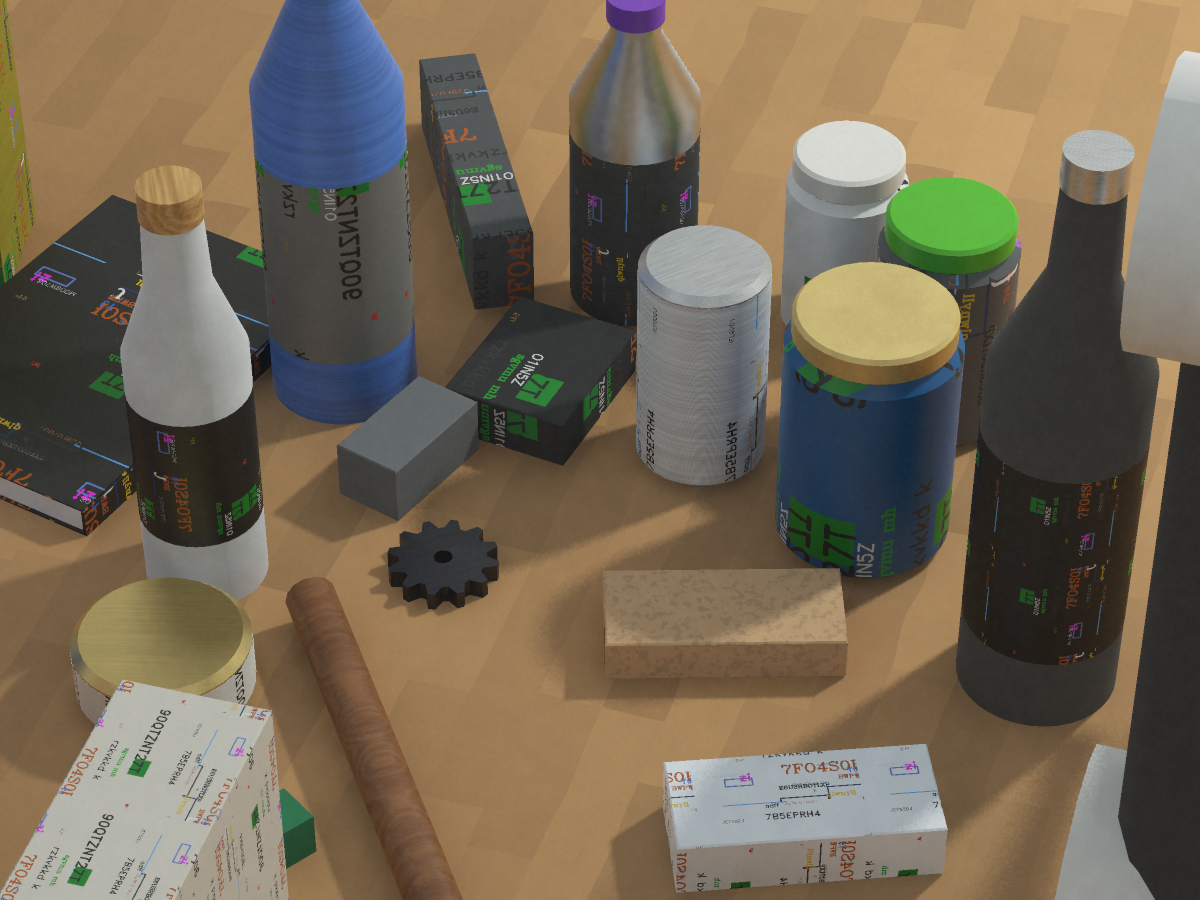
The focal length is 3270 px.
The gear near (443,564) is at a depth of 5.2 ft.
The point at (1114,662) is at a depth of 5.0 ft.
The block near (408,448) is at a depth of 5.3 ft.
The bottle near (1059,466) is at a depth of 4.7 ft.
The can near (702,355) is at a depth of 5.2 ft.
